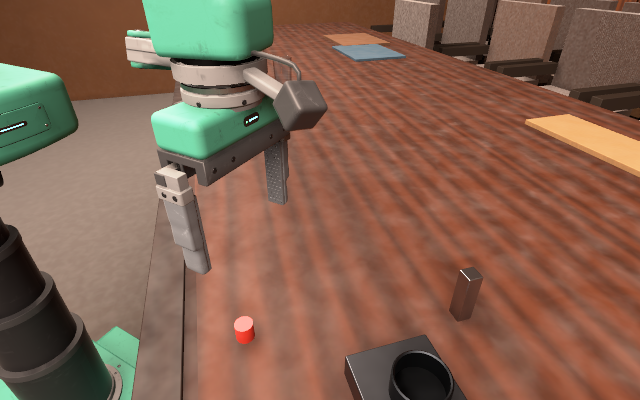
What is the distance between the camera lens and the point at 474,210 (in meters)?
0.661

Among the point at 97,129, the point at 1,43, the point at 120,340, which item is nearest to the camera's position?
the point at 120,340

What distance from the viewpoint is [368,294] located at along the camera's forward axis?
49.2 centimetres

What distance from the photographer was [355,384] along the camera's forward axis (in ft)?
1.166

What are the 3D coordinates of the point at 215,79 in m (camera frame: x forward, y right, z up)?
(0.245, -0.070, 0.081)

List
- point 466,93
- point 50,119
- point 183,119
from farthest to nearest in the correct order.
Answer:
1. point 466,93
2. point 50,119
3. point 183,119

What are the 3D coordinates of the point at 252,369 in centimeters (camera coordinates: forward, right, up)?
(40.1, -7.4, -18.7)

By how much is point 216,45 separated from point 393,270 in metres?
0.400

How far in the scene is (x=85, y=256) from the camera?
5.589ft

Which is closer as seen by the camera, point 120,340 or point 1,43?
point 120,340

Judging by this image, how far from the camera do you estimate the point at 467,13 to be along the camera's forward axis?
276.9 centimetres

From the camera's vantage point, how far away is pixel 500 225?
2.040 feet

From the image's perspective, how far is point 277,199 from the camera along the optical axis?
0.395 m

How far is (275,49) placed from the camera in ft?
6.472

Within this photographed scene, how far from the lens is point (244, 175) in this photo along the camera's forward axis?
77.7 centimetres

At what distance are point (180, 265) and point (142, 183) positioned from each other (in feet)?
6.480

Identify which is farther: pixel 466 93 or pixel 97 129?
pixel 97 129

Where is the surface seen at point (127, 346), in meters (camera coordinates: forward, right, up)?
(1.147, -0.606, -0.461)

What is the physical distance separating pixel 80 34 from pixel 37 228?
244.9cm

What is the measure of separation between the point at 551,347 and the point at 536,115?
34.03 inches

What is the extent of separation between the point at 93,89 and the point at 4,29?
796mm

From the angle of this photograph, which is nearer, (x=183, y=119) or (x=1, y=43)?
(x=183, y=119)

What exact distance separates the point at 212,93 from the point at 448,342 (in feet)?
1.229
